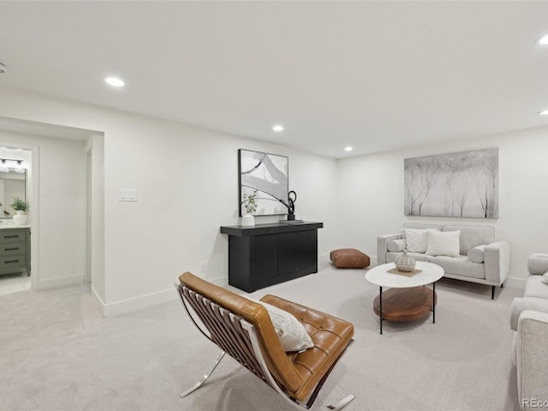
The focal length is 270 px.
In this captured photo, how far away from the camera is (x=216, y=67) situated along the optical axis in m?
2.07

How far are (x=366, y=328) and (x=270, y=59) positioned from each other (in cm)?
251

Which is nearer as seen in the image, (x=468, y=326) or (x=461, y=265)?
(x=468, y=326)

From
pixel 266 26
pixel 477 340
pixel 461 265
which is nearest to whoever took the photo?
pixel 266 26

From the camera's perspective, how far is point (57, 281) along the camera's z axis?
156 inches

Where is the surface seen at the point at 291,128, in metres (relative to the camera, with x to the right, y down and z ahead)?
(0.25, -1.08, 3.76)

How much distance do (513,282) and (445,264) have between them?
109cm

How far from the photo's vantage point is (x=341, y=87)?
2437mm

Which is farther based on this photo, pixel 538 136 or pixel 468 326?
pixel 538 136

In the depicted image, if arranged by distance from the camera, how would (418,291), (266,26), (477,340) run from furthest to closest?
(418,291), (477,340), (266,26)

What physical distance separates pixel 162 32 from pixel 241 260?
9.16ft

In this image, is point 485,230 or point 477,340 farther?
point 485,230

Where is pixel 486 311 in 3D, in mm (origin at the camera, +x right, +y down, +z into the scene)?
(2338, 1161, 2914)

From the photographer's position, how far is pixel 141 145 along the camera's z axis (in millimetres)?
3156

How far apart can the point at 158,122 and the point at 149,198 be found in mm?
950

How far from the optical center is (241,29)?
1628 mm

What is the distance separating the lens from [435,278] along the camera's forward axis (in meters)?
2.59

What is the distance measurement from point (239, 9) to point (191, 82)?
103cm

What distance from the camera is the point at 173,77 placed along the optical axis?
224 centimetres

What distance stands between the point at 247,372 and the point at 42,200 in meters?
3.86

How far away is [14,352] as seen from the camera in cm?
219

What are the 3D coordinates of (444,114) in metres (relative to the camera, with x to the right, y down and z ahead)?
(2.00, -1.07, 3.12)

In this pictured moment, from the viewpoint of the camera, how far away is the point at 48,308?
3.14 meters
